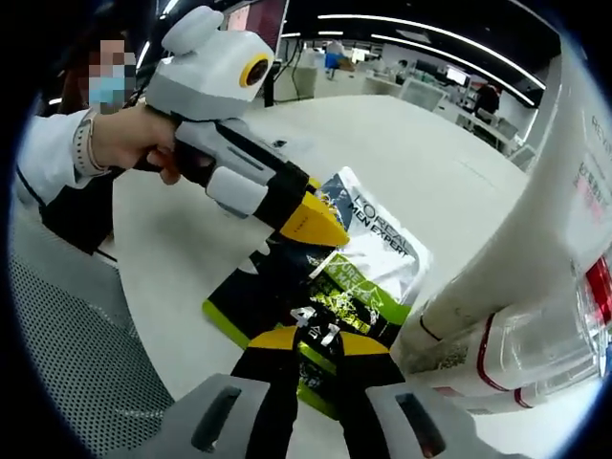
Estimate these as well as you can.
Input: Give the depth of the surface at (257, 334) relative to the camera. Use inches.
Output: 4.7 in
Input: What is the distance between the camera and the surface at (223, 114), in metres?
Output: 0.107 m
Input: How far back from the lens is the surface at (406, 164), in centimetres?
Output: 28.5 cm
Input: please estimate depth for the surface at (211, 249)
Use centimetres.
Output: 15.8 cm
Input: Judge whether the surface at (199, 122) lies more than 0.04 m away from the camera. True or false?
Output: true
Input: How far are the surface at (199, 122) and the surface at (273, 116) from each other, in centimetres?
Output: 36.3 cm
